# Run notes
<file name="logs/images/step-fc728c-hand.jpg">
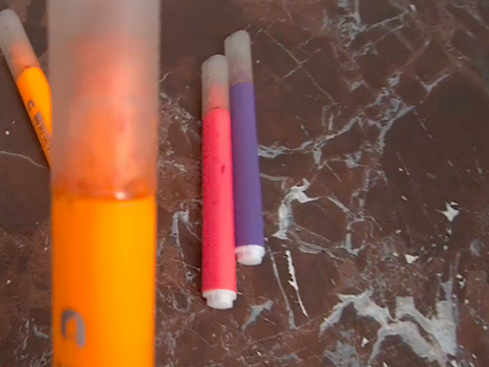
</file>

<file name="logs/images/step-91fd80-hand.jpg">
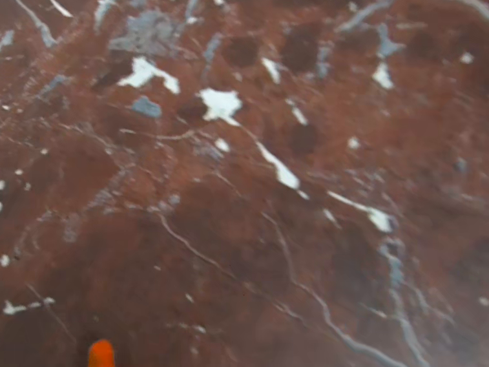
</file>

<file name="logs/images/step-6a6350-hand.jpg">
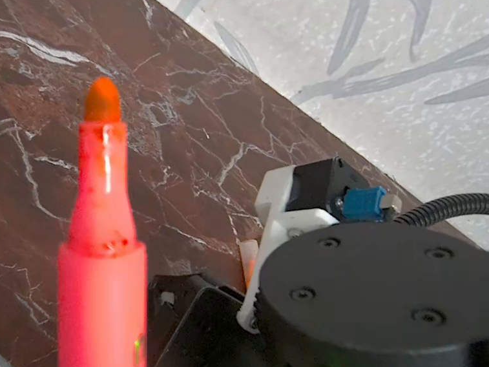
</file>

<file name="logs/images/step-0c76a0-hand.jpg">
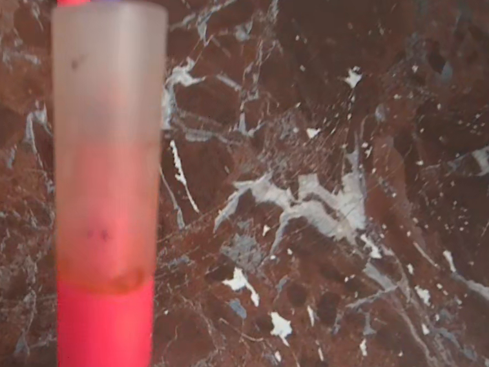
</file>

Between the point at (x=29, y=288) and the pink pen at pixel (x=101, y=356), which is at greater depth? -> My answer is the point at (x=29, y=288).
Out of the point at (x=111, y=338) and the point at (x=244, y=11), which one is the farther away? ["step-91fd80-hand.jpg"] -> The point at (x=244, y=11) is the farther one.
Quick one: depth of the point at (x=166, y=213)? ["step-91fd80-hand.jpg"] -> I'd estimate 113 millimeters.
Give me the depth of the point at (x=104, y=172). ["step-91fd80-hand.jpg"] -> Depth: 114 millimeters.
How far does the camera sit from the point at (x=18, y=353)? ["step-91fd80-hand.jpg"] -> I'd estimate 98 millimeters.
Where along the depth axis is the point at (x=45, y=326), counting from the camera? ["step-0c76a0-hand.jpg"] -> About 139 millimeters from the camera.
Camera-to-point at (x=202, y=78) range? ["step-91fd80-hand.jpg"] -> Around 125 millimeters.
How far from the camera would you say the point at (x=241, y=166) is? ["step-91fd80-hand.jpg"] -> Around 118 millimeters.
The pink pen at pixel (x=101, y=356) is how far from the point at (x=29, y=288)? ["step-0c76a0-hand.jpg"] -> The distance is about 95 millimeters.
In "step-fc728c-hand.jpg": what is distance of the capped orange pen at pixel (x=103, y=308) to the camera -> Around 55 millimeters.
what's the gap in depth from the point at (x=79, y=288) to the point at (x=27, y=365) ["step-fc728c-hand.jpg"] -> My estimate is 105 millimeters.
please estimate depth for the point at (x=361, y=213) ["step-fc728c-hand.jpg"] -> It's 285 millimeters away.
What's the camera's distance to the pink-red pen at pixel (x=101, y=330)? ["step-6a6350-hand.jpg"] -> Depth: 63 millimeters.
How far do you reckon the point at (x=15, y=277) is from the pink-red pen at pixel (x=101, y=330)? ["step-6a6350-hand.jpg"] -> It's about 211 millimeters.
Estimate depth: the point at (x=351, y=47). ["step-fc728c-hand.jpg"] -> 345 millimeters, roughly.
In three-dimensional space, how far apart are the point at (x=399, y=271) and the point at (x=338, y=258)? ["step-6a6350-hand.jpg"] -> It comes to 16 millimeters.
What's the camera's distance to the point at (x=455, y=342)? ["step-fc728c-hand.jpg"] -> Looks like 279 millimeters.
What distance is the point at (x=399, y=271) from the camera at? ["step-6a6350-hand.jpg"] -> Approximately 137 millimeters.
